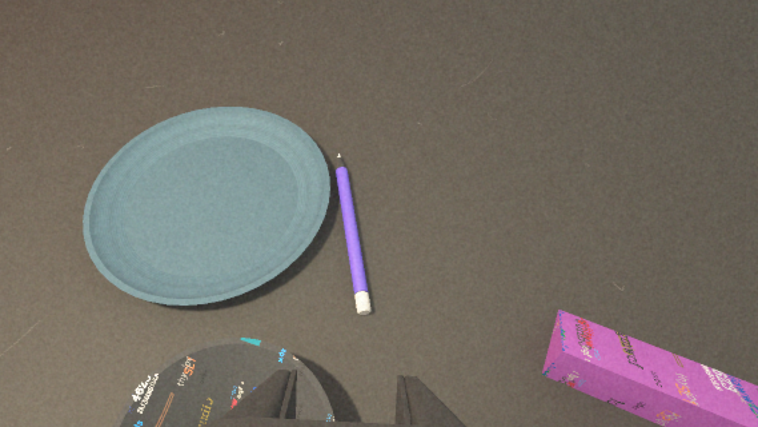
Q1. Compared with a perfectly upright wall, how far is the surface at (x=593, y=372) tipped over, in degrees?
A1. 1

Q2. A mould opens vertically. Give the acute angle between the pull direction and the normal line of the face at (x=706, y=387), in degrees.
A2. 41

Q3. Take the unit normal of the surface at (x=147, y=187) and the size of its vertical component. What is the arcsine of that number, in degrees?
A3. 90

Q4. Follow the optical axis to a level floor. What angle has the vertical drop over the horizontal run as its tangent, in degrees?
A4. 55

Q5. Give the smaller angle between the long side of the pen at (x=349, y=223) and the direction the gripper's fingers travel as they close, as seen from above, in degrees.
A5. 80

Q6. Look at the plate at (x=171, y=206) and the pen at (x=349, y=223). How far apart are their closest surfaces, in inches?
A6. 0.3

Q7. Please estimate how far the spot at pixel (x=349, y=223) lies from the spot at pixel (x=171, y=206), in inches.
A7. 5.1

